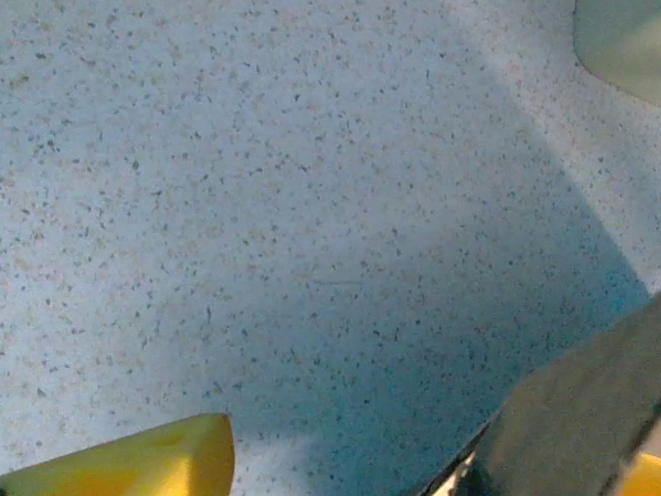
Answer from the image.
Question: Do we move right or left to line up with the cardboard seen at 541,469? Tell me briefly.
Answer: From what I can see, right.

